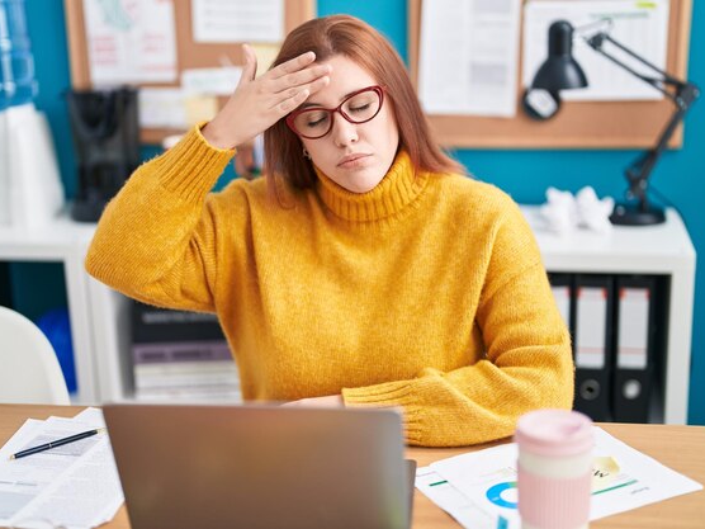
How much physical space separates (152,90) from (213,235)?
129cm

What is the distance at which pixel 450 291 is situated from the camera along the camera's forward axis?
1.52 metres

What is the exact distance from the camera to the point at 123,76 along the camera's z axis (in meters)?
2.76

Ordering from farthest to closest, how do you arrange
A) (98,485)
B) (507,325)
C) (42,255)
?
(42,255) → (507,325) → (98,485)

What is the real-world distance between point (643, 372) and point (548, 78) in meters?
0.75

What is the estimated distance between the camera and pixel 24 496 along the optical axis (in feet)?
3.94

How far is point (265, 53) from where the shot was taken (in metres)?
2.63

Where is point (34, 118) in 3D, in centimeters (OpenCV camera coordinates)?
(-91, -42, 267)

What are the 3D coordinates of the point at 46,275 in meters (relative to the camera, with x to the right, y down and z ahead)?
(-0.96, 0.04, 2.93)

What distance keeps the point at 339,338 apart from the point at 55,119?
1684 mm

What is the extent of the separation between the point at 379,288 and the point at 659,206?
4.32ft

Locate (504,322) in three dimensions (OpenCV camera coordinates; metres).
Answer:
(0.23, 0.09, 1.45)

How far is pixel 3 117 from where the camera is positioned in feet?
8.35

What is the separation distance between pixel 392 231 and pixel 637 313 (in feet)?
3.09

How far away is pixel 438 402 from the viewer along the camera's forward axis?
4.39ft

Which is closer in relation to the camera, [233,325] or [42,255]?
[233,325]

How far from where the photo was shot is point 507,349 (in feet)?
4.71

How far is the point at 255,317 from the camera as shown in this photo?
63.1 inches

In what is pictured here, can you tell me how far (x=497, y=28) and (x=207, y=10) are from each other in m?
0.82

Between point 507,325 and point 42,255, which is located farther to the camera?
point 42,255

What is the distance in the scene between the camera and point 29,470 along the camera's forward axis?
50.1 inches

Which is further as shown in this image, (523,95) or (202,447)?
(523,95)

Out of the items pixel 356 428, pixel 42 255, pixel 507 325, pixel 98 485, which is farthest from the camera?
pixel 42 255
